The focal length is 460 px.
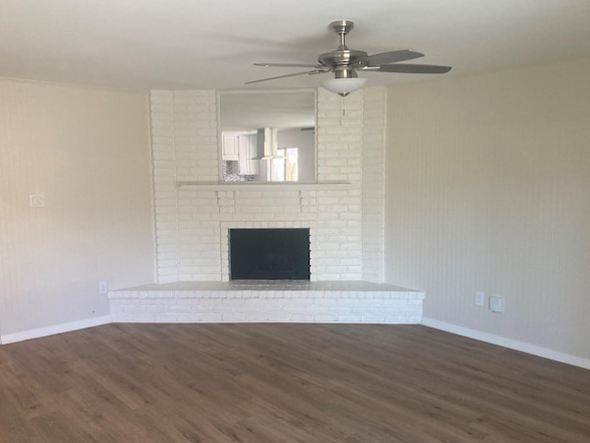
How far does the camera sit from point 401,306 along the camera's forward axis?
4298 mm

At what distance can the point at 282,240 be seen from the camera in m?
4.71

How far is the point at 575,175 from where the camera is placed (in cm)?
329

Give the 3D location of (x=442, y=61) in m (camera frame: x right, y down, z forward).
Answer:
(1.09, -1.18, 3.37)

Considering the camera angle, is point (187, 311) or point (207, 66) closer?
point (207, 66)

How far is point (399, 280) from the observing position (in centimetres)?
443

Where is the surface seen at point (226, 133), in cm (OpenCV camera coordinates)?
(-69, -90, 465)

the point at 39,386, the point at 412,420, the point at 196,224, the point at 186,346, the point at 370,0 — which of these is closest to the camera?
the point at 370,0

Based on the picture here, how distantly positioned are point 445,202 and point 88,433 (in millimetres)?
3189

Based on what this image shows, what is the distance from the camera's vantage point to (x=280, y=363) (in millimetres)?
3465

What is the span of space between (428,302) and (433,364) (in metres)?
0.92

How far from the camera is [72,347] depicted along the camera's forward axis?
3853 millimetres

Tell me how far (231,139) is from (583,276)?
130 inches

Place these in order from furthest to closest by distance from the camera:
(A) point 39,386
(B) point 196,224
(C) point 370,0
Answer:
(B) point 196,224, (A) point 39,386, (C) point 370,0

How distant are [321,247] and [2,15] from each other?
3.17m

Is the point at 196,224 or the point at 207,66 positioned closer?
the point at 207,66

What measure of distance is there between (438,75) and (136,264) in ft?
11.0

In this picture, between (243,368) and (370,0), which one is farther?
(243,368)

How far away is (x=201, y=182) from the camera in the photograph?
468 centimetres

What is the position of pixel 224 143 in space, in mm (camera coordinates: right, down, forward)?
(-714, -797, 4664)

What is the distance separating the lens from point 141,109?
452 cm

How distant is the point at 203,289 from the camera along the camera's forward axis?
4.43 meters

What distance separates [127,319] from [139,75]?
2.30 m
